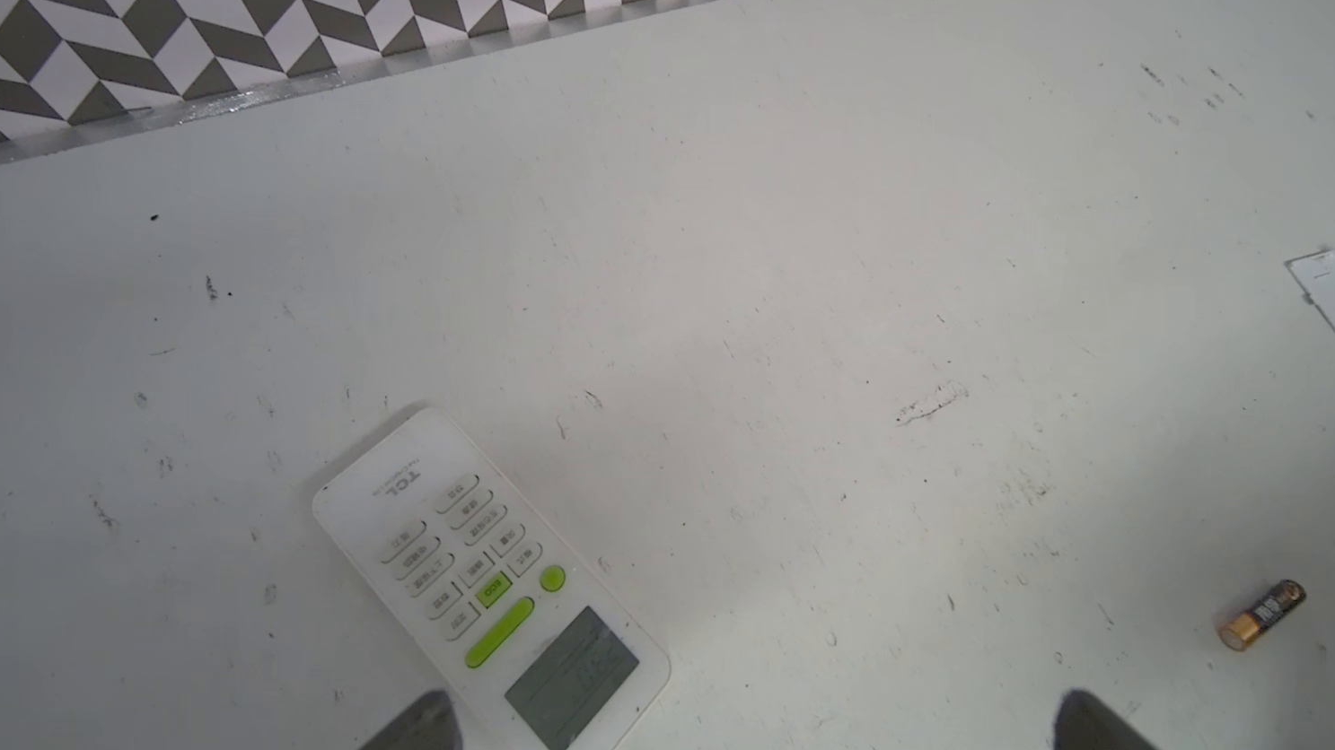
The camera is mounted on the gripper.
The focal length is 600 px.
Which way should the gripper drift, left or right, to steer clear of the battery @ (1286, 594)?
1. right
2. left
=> 2
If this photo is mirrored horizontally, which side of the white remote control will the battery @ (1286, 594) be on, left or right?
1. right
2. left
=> 2
